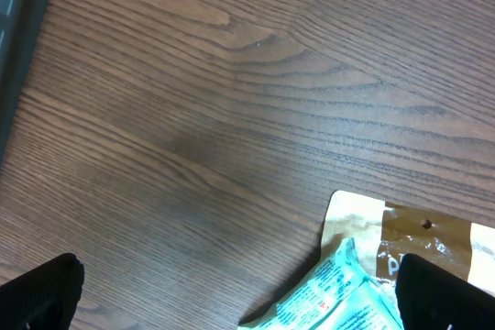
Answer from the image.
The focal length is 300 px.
In this photo, with respect to the beige packet at [475, 250], does the teal packet at [336, 301] appear left or right? -> left
To drag the teal packet at [336, 301] across to the beige packet at [475, 250], does it go up or down in the image? -> up
